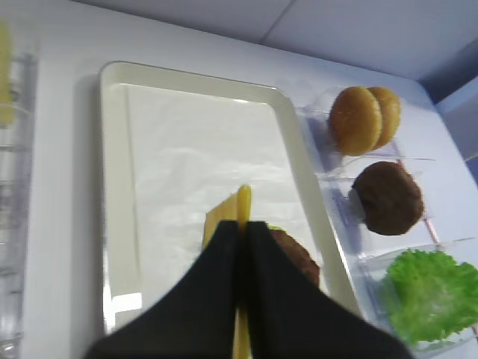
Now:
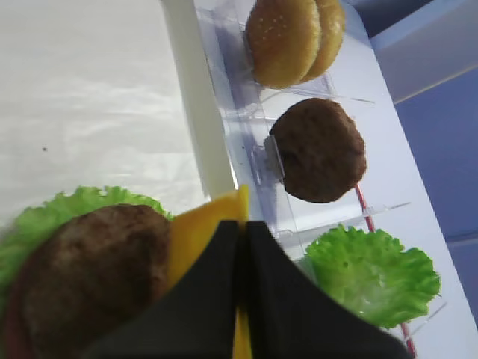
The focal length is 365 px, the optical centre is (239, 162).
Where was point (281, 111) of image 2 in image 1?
[359, 171]
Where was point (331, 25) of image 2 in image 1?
[390, 111]
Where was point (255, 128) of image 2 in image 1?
[341, 184]
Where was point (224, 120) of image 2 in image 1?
[318, 179]
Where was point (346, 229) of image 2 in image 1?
[413, 252]
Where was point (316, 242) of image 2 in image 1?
[392, 264]
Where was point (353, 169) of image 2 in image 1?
[414, 209]
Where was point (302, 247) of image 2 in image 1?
[383, 269]
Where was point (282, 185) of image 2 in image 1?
[364, 224]
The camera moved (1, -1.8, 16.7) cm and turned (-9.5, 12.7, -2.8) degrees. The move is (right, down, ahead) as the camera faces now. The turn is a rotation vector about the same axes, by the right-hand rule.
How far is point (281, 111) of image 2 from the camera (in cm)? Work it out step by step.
Same point in image 1: (359, 171)
Lens distortion: small
Corrected for the turn = (359, 171) rotated by (9.5, -12.7, 2.8) degrees = (276, 115)
Disparity in x = 276 - 281 = -5 px, too small to triangulate
Depth by eye: about 39.1 cm
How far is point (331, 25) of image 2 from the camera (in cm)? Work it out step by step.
Same point in image 1: (390, 111)
Lens distortion: small
Corrected for the turn = (390, 111) rotated by (9.5, -12.7, 2.8) degrees = (309, 58)
Disparity in y = 58 - 25 = 33 px
Pixels from centre = 58 - 162 = -104 px
Depth = (focal length * move down - pixels from centre * move ahead) / disparity = (365 * (-1.8) - (-104) * 16.7) / 33 = (-657 - (-1736.8)) / 33 = 1079.8 / 33 = 32.7 cm
